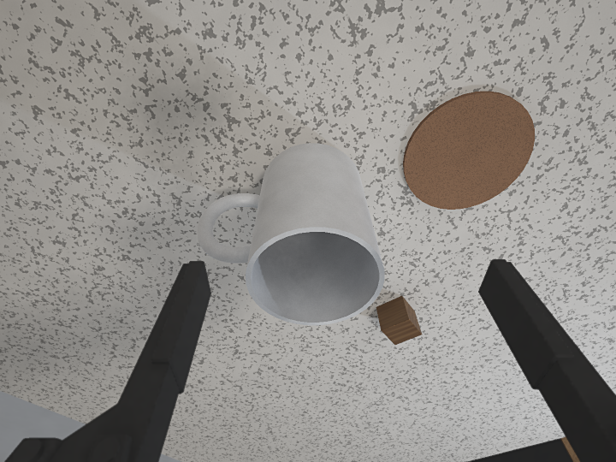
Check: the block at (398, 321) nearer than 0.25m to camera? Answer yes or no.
No.
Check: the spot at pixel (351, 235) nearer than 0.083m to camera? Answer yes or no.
No.
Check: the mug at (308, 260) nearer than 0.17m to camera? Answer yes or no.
No.
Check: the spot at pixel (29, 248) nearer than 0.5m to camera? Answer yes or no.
Yes.
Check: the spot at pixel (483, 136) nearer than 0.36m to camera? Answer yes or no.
Yes.
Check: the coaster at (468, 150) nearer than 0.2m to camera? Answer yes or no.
No.
